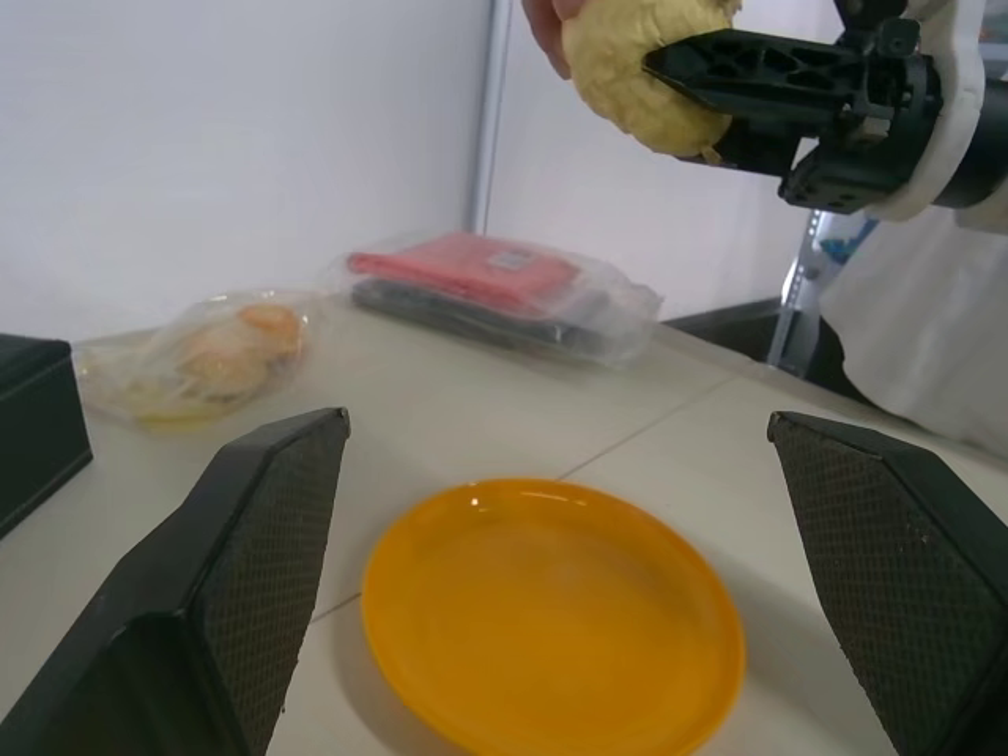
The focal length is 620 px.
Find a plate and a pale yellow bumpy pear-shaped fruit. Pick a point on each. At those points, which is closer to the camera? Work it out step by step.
Plate: at (544, 621), depth ≈ 33.3 cm
Pale yellow bumpy pear-shaped fruit: at (607, 43), depth ≈ 23.4 cm
Comparison: 23.4 < 33.3
Closer to the camera: pale yellow bumpy pear-shaped fruit
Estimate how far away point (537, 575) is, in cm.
36.3
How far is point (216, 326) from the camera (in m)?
0.52
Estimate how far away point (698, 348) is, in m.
0.75
